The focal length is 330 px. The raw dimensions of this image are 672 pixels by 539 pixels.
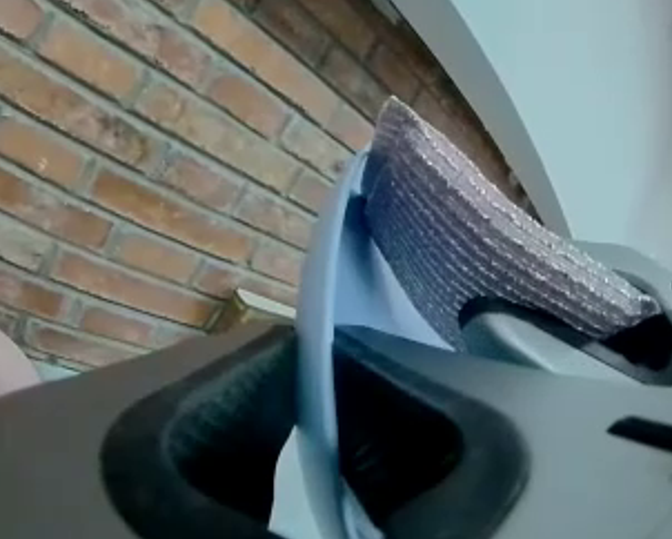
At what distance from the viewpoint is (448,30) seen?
1.201 ft

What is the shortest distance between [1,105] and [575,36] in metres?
0.918

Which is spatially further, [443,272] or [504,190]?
[504,190]

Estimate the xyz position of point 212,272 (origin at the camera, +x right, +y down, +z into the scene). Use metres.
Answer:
(-0.175, 0.010, 0.472)

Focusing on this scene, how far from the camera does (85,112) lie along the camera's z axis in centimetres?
27.3

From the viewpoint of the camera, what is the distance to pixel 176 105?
1.066 feet

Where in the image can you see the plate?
[323, 263]

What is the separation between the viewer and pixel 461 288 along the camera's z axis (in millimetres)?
119

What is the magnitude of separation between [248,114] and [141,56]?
0.148 meters

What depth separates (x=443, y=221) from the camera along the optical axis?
10.8 centimetres

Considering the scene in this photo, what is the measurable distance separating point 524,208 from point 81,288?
111.3 cm

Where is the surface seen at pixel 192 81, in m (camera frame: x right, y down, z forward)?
(-0.165, -0.208, 0.319)

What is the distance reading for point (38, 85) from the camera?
23.1 cm

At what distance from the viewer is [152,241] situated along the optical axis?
15.60 inches

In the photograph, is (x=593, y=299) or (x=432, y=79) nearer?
(x=593, y=299)

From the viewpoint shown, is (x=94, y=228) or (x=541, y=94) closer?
(x=94, y=228)

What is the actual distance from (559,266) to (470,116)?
0.653 metres

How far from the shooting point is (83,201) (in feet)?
1.057
